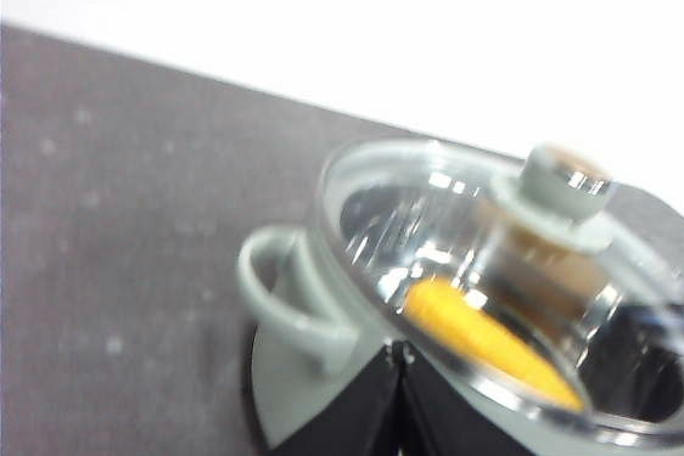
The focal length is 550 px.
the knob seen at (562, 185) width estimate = 0.043 m
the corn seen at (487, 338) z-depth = 0.329 m
